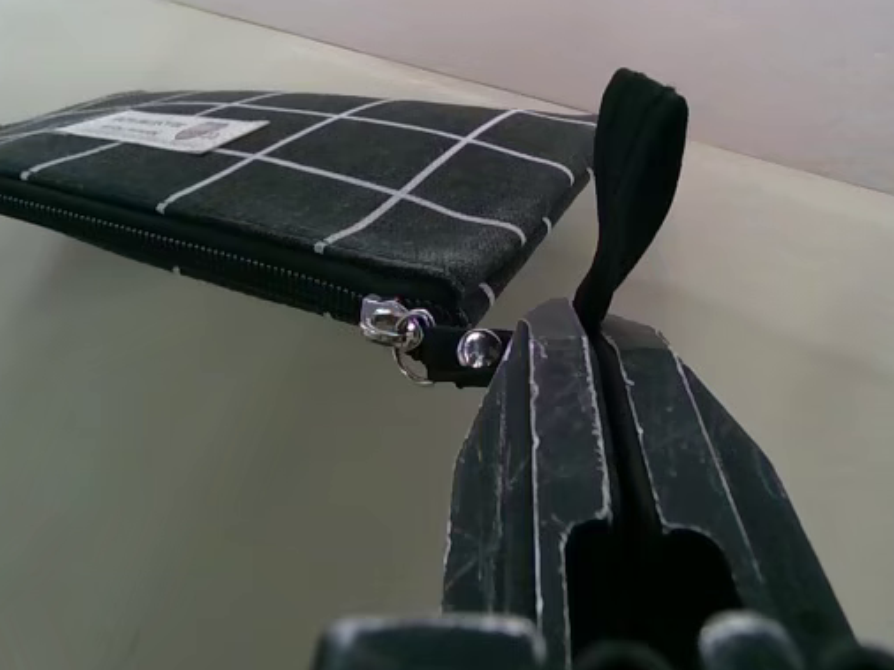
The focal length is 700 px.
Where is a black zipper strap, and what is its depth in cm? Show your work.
Position in the image: (631, 188)
Edges: (617, 288), (649, 79)
Span in pixels = sqrt((649 - 617)^2 + (288 - 79)^2) = 211 px
Physical span ≈ 2.6 cm
Distance = focal length * physical span / span in pixels = 700 * 2.6 / 211 = 8.6 cm
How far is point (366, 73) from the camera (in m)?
0.269
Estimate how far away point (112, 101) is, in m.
0.204
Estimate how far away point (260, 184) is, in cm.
13.6
